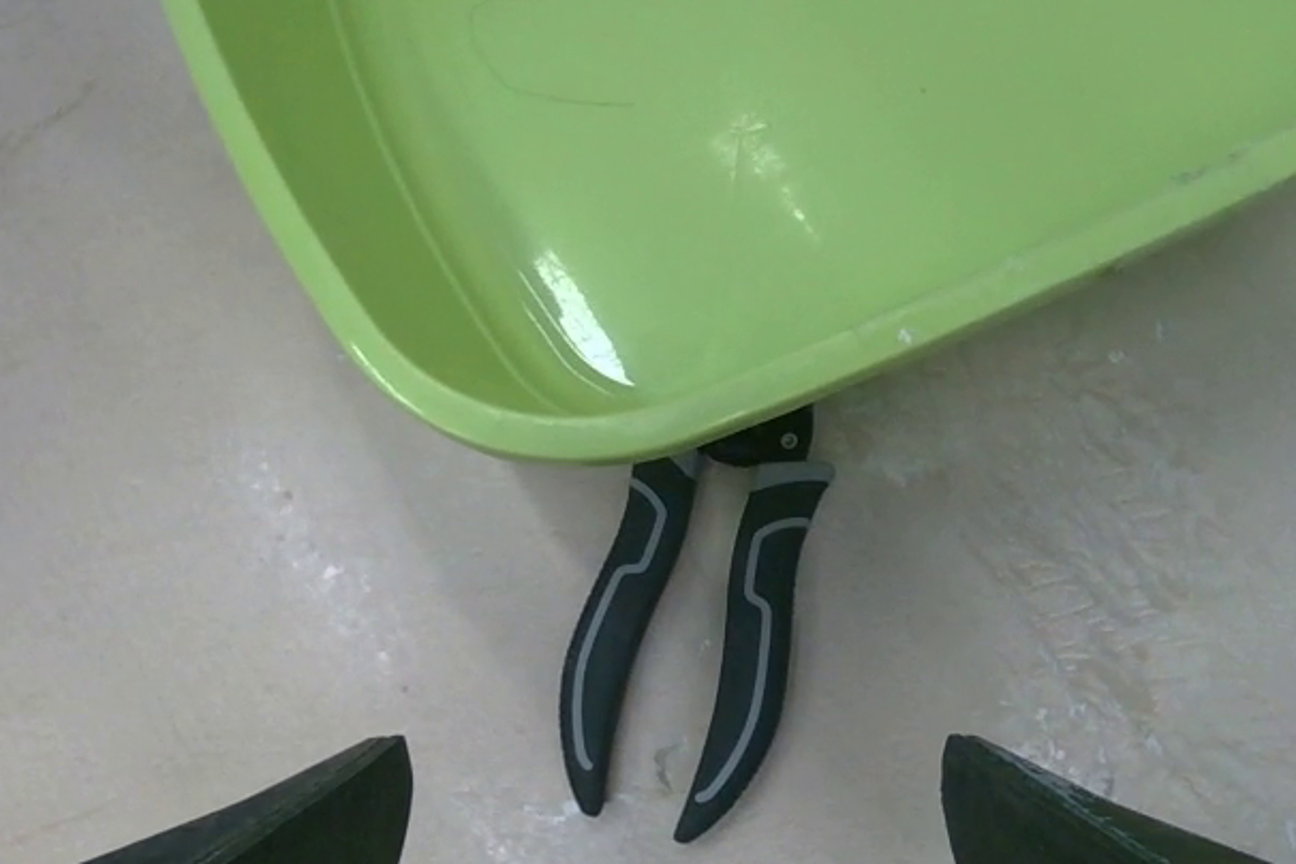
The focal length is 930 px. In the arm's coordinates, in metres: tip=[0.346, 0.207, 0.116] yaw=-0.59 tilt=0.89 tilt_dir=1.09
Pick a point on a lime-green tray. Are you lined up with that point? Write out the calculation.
Lime-green tray: pixel (640, 210)
Spot straight below the gripper: (721, 713)
Offset right in the image ≈ -0.022 m
Offset up in the image ≈ 0.141 m
Image right, in the arm's axes = (cos(yaw), sin(yaw)) = (cos(-0.59), sin(-0.59)) = (0.831, -0.556)
Image up, in the arm's axes = (-sin(yaw), cos(yaw)) = (0.556, 0.831)
Move = offset right × image right + offset up × image up = -0.022 × (0.831, -0.556) + 0.141 × (0.556, 0.831) = (0.060, 0.129) m
Goal = tip + move = (0.346, 0.207) + (0.060, 0.129) = (0.406, 0.336) m
Length of the move = √(0.060² + 0.129²) = 0.142 m
Lined up (within 0.02 m)? 0.142 ≥ 0.02, so no
